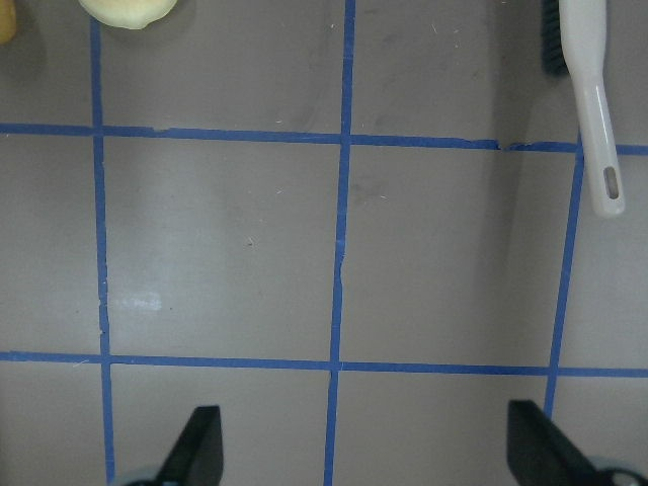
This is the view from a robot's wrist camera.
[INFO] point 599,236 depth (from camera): 48.6 centimeters
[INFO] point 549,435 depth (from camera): 12.2 centimeters
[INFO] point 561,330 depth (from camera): 50.3 centimeters
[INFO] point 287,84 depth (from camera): 45.7 centimeters
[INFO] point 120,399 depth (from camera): 51.2 centimeters
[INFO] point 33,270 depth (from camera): 48.6 centimeters
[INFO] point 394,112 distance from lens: 46.2 centimeters
